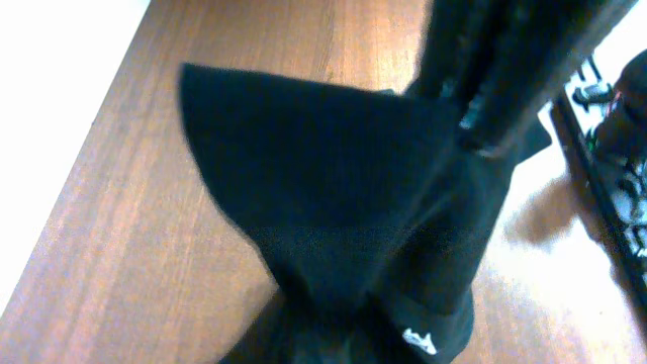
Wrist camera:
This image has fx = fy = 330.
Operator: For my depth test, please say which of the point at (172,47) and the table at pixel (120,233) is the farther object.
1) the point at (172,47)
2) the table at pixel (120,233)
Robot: 1
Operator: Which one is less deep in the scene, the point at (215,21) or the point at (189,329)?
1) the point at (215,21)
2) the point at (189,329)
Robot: 2
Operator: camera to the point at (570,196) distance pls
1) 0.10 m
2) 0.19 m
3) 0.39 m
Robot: 3
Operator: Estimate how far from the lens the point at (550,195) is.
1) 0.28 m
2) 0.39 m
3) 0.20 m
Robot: 2
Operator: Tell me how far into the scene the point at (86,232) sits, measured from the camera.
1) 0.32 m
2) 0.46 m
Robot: 2
